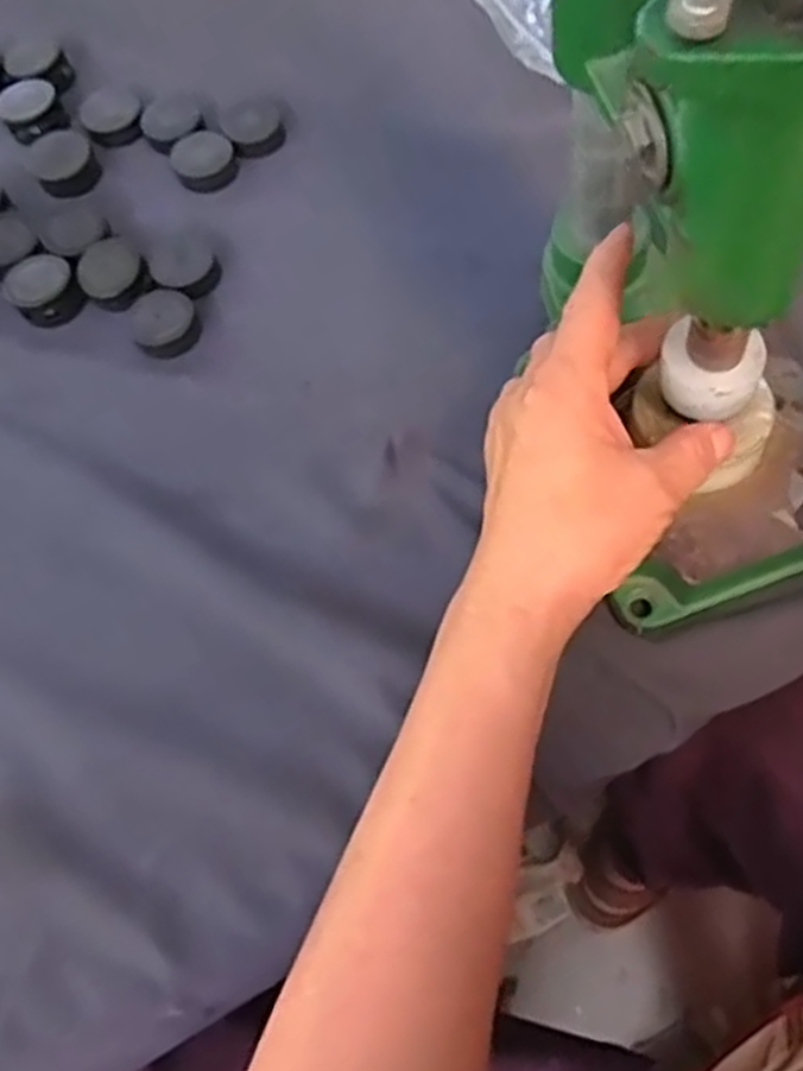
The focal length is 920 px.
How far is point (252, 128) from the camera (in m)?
0.505
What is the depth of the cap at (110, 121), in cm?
51.4
